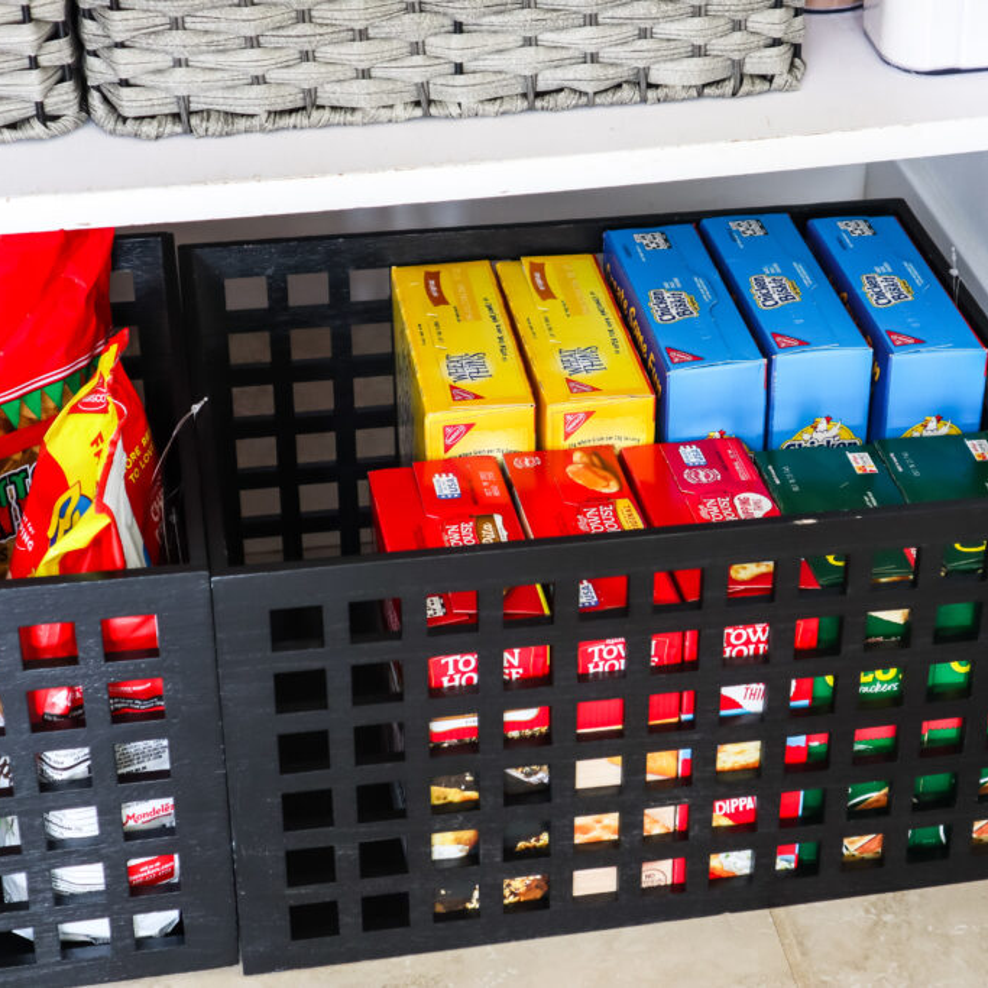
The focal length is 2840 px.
Operator: How far does the camera sit from the green cracker box at (961, 483) (centimeters)?
Robot: 157 centimeters
Operator: distance camera the cardboard snack box at (454, 525)
(in centimeters)
Robot: 151 centimeters
Operator: Report the depth value at the black wooden bin at (381, 697). (in centimeters)
Robot: 150 centimeters
Operator: Range to the blue cracker box at (796, 331) (centimeters)?
Robot: 160 centimeters
Operator: From the camera, how far is the yellow cracker box at (457, 365) (centimeters)?
Robot: 159 centimeters
